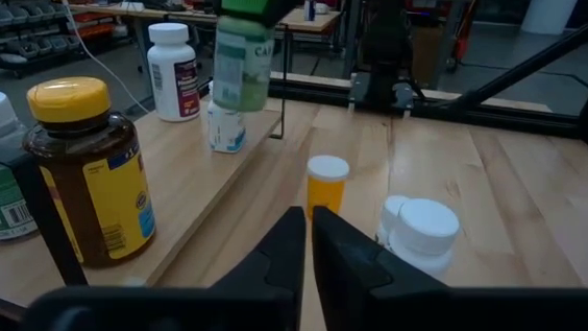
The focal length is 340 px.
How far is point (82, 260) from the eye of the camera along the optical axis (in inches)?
9.98

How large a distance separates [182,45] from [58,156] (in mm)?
291

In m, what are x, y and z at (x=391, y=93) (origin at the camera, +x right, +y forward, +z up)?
(0.192, 0.674, 0.142)

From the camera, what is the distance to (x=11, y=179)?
0.249 m

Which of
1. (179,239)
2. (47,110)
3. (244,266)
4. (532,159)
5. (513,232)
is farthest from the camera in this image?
(532,159)

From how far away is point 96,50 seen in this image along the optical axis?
3.564 m

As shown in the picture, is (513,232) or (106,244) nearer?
(106,244)

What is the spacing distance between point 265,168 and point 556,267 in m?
0.354

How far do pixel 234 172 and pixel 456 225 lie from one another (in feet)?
0.779

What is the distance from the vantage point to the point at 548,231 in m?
0.401

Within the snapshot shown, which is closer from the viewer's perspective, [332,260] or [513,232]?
[332,260]

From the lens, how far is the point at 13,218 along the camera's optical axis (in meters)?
0.263

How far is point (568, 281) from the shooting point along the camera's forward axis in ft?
1.112

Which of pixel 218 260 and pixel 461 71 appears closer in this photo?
pixel 218 260

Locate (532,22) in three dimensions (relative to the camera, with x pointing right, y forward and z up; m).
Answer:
(3.058, 4.413, 1.835)

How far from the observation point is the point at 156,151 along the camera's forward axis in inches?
16.50

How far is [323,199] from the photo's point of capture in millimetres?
371

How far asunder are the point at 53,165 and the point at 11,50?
4026 mm

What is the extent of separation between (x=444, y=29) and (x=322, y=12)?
750mm

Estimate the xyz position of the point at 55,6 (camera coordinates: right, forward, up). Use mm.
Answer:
(-2488, 3400, 1654)

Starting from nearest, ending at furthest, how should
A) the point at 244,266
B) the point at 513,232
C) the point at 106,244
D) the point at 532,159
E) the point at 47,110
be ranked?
the point at 244,266, the point at 47,110, the point at 106,244, the point at 513,232, the point at 532,159

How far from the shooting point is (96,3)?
2257 millimetres

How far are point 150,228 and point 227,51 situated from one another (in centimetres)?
16.1
